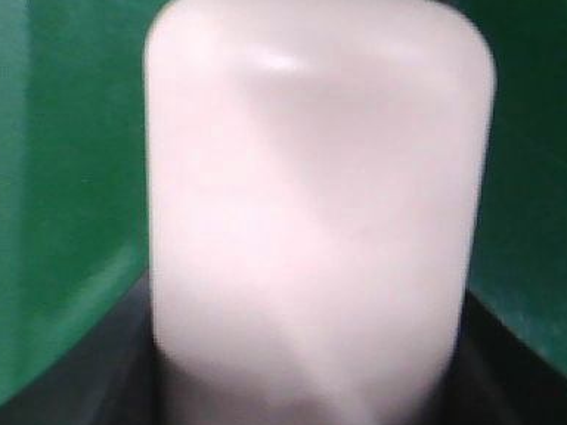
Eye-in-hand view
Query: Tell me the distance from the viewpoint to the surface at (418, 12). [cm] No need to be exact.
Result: 9cm
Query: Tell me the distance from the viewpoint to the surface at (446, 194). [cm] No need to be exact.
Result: 9cm
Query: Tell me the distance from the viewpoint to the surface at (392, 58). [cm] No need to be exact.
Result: 8cm
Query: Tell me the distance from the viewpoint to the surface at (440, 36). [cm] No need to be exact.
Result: 8cm
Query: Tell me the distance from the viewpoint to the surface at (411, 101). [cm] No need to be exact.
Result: 8cm
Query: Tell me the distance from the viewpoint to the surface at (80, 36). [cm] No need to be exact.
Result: 17cm
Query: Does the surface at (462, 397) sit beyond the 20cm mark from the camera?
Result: No
